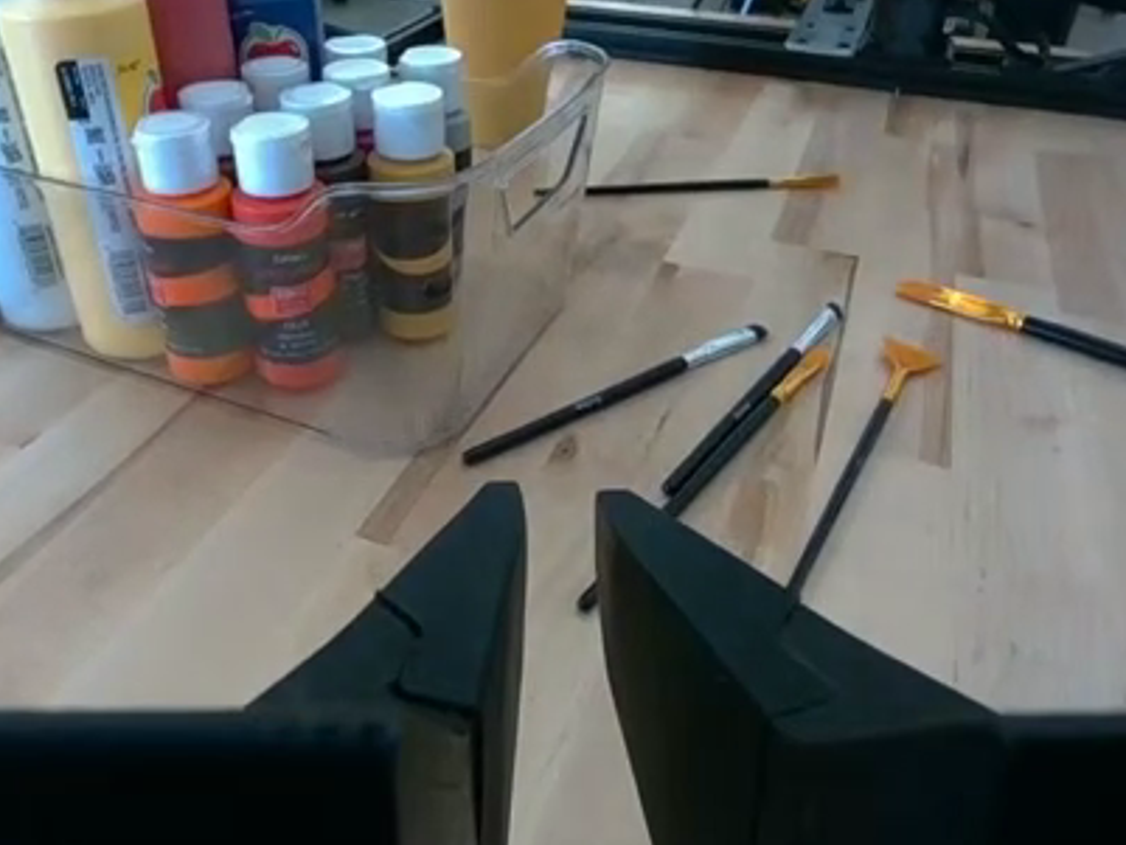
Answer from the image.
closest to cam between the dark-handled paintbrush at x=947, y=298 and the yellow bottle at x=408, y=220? It's the yellow bottle.
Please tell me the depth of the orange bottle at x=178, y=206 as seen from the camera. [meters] Roughly 0.321 m from the viewpoint.
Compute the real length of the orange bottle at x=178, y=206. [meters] Around 0.102 m, longest side.
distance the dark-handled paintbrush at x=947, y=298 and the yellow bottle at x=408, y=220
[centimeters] Straight line: 26.2 cm.
